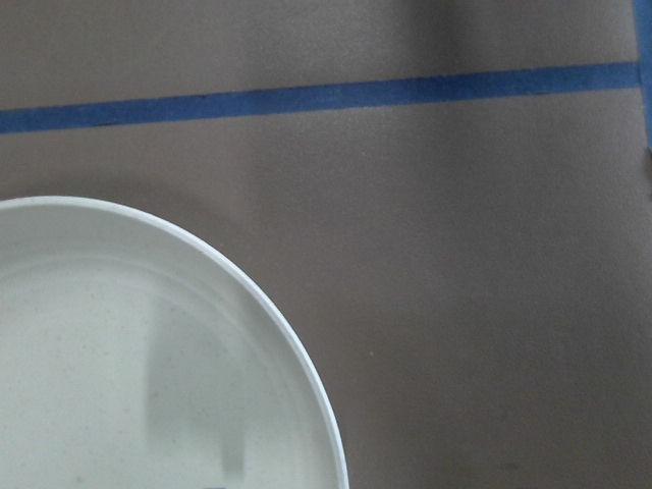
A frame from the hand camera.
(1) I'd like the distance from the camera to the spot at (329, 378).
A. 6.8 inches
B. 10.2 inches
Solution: A.
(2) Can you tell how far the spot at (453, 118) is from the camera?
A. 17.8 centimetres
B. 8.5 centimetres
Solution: A.
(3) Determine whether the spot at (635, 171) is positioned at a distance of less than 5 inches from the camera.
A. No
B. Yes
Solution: A.
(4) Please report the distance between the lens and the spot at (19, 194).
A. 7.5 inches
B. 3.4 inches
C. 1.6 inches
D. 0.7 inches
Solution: A.
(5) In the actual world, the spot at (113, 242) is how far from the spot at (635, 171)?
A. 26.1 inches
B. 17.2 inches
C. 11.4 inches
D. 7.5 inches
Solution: D.
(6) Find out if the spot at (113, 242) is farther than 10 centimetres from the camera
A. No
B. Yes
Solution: B.
